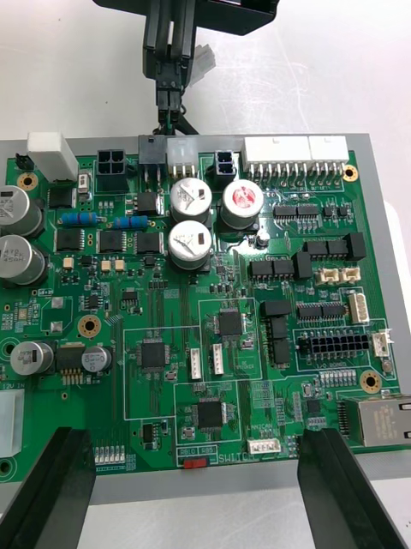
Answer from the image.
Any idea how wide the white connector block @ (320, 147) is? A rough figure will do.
2 centimeters
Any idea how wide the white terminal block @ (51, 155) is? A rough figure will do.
2 centimeters
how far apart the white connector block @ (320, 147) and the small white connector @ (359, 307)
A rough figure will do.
8 centimeters
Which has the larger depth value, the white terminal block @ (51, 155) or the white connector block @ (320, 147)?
the white connector block
